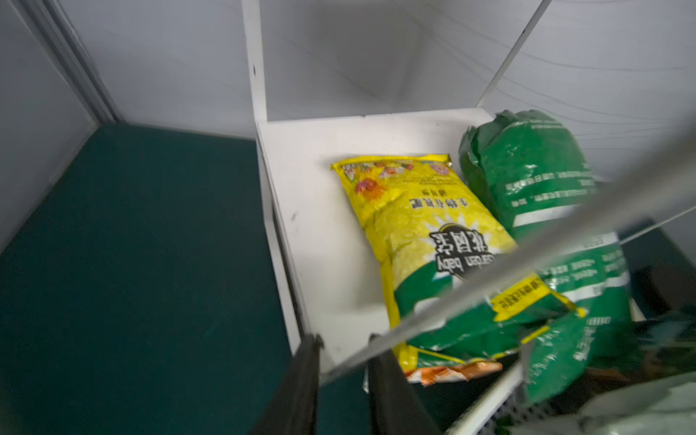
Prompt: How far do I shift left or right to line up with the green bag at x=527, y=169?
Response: From here, 11.9 cm right.

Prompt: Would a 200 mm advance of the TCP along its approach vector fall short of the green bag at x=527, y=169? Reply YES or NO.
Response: NO

